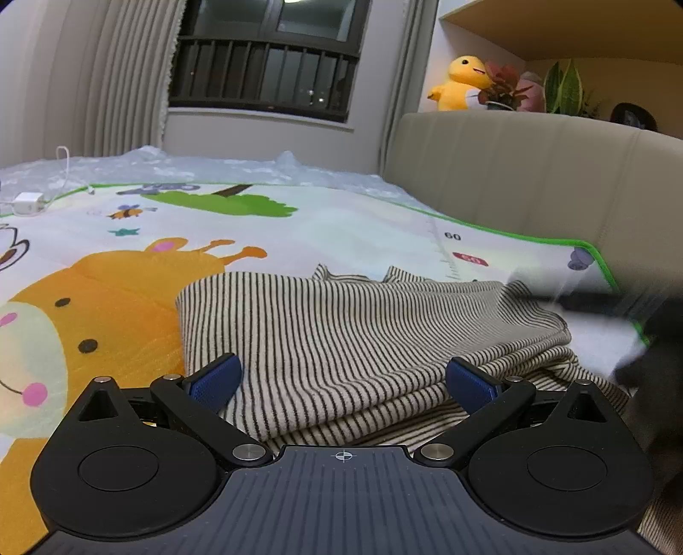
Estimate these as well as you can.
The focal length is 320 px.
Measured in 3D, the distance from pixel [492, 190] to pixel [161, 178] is 78.9 cm.
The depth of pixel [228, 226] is 39.2 cm.
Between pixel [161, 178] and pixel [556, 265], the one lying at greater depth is pixel [161, 178].
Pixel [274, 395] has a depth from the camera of 12.4 cm.
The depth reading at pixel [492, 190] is 67.7 cm.
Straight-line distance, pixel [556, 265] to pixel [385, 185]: 75.0 cm.
